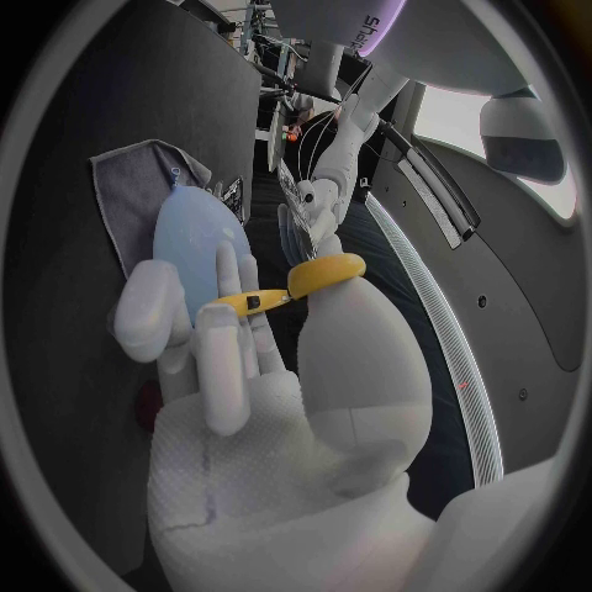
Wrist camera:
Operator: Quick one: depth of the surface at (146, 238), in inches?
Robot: about 8.1 in
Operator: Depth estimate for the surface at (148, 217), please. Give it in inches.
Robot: about 7.9 in
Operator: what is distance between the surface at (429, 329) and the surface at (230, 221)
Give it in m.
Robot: about 1.684 m
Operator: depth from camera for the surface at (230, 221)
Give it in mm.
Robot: about 231 mm
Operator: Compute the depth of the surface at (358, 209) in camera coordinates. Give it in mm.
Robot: about 2429 mm
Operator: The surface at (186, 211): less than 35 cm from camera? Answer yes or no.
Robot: yes
